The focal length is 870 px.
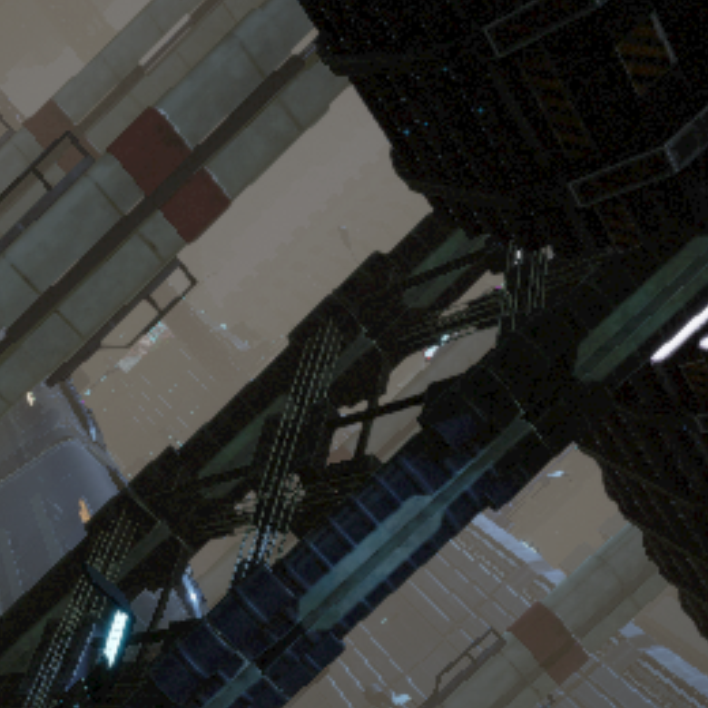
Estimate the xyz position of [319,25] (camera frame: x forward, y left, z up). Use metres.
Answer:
(7.86, 0.37, 2.76)

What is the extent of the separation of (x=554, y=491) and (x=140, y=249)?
63.9 m

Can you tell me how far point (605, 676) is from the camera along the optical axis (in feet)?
115

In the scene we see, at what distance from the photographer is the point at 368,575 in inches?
284

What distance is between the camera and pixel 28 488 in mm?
18450

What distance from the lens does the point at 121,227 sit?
15.1 meters

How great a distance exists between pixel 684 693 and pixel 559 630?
1377 centimetres

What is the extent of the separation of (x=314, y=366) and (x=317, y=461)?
1.41 meters

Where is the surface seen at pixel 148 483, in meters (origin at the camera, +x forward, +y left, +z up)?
(8.90, 2.18, -1.37)

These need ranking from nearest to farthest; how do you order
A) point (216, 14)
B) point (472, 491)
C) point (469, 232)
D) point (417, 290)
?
point (472, 491), point (469, 232), point (417, 290), point (216, 14)

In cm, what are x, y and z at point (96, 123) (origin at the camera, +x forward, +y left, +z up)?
(2446, 738, 651)

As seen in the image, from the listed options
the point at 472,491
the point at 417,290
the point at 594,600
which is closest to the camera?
the point at 472,491

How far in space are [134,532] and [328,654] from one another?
8.97 ft

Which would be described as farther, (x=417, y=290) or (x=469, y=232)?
(x=417, y=290)

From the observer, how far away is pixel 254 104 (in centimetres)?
1562

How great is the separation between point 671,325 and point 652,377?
69 centimetres

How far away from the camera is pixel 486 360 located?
735cm

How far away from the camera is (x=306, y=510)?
859 centimetres

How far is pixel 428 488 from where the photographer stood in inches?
286

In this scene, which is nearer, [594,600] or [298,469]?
[298,469]

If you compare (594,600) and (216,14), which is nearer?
(594,600)

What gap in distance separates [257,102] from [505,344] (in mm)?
9749

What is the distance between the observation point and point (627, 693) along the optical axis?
113 ft
